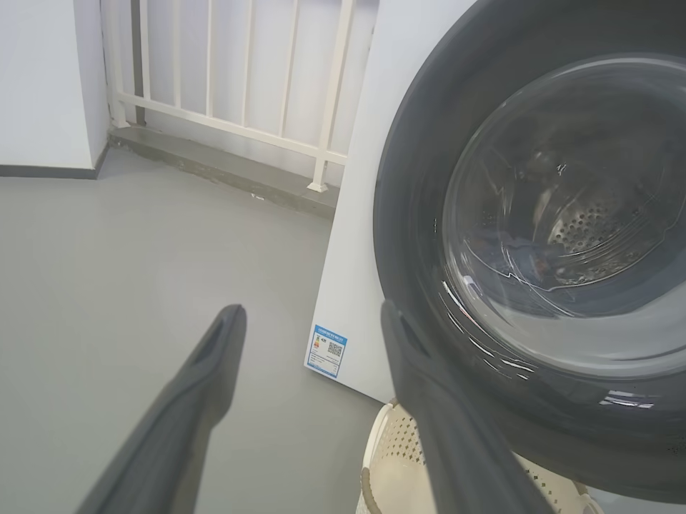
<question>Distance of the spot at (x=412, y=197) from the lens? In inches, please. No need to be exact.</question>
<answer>19 in.</answer>
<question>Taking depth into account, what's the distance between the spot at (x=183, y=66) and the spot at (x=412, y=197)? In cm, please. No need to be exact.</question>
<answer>Somewhere around 136 cm.</answer>
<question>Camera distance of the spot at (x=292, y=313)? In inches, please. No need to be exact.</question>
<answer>Around 35 in.</answer>
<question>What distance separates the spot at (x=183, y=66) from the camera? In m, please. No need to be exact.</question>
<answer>1.39 m.</answer>
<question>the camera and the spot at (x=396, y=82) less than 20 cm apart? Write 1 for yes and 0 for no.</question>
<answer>0</answer>
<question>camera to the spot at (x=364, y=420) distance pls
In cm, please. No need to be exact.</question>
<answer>Looks like 64 cm.</answer>
